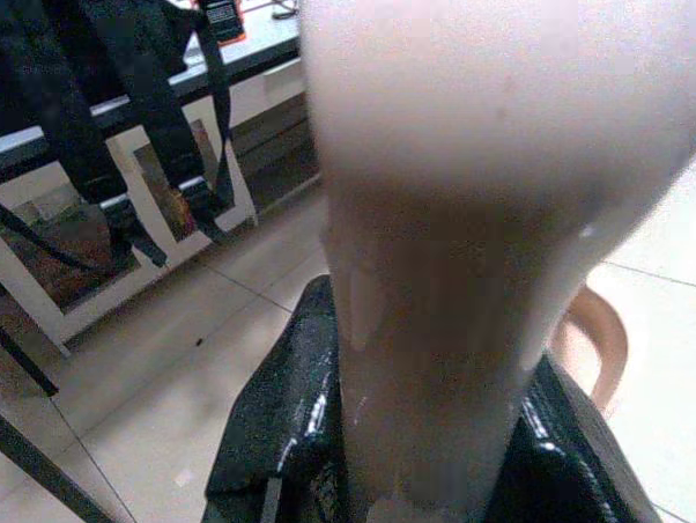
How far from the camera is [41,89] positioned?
41.3 cm

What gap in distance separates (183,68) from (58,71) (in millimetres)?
187

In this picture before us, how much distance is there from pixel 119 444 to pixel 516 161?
3.746 ft

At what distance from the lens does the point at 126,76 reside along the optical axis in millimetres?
437

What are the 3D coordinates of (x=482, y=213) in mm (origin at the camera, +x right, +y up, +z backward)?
(14, 5, -51)

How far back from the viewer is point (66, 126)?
1.419 feet

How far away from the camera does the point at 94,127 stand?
44.5cm

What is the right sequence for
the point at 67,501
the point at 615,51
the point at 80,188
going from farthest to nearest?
the point at 67,501 → the point at 80,188 → the point at 615,51

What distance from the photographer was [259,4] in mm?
948

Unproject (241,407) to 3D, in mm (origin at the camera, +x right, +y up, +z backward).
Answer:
(-16, -22, -71)

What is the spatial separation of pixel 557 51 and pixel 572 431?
0.145 ft

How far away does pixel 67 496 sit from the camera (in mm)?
711

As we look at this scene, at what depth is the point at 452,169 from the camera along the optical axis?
0.170ft

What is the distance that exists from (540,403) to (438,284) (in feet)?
0.072

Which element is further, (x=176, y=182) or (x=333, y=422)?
(x=176, y=182)

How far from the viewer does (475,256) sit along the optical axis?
0.169 feet

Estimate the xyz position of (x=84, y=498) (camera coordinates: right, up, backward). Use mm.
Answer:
(-404, -363, -733)

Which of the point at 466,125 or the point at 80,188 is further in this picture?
the point at 80,188

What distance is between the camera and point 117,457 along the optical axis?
0.978 m

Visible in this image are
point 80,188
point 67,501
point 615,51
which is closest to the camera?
point 615,51

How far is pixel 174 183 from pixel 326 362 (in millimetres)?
487

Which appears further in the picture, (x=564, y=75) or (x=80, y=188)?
(x=80, y=188)
